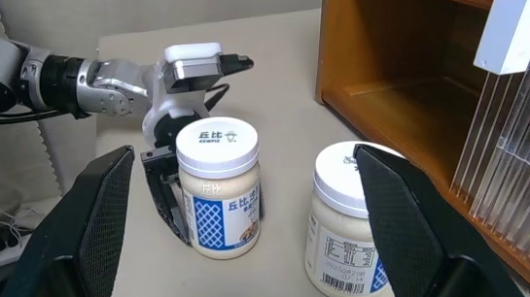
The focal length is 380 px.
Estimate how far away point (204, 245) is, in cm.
26.5
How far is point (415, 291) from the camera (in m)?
0.075
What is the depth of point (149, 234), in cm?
29.8
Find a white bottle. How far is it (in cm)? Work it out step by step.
Pixel: (215, 147)
Endpoints: (215, 117), (222, 258)
Apparent size = √((222 - 215)² + (258 - 117)²) = 141 px
True size ≈ 9.8 cm
Distance = focal length × true size / apparent size = 380 × 9.8 / 141 = 26.4 cm
